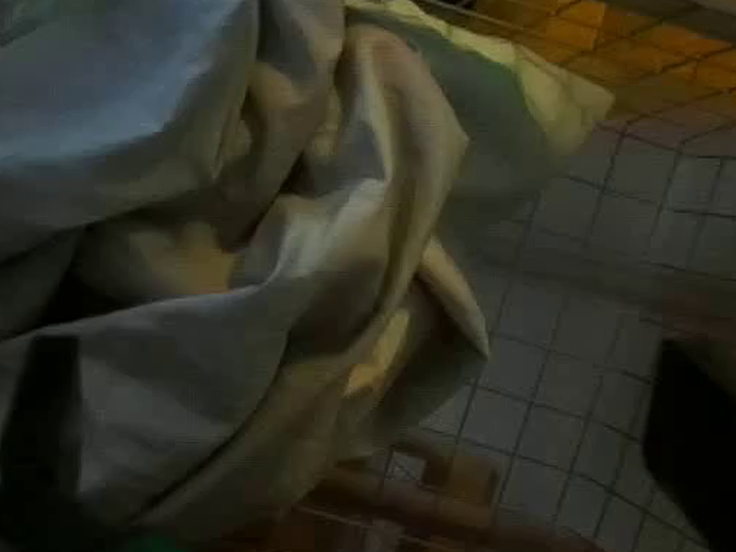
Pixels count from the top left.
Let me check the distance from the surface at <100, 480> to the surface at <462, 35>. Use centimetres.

25.5cm

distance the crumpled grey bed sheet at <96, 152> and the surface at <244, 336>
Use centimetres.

9.0cm

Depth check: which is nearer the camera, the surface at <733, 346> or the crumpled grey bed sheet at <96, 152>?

The crumpled grey bed sheet at <96, 152>

